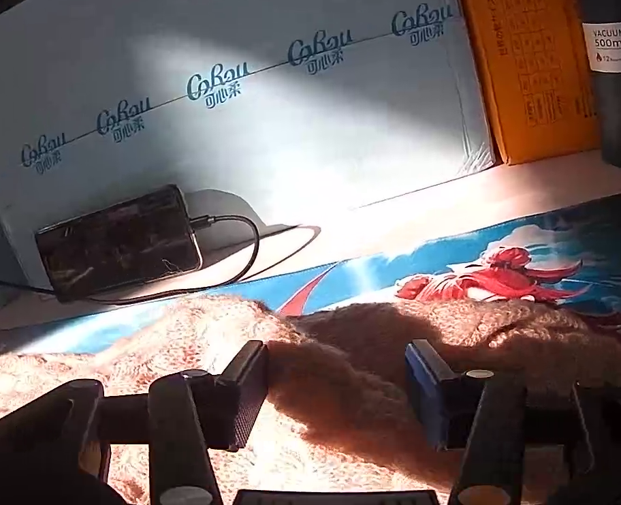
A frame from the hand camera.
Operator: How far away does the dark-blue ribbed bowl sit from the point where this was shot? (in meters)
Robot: No dark-blue ribbed bowl in view, so I can't say.
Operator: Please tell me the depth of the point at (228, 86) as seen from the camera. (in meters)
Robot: Roughly 0.392 metres.
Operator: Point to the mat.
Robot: (588, 245)
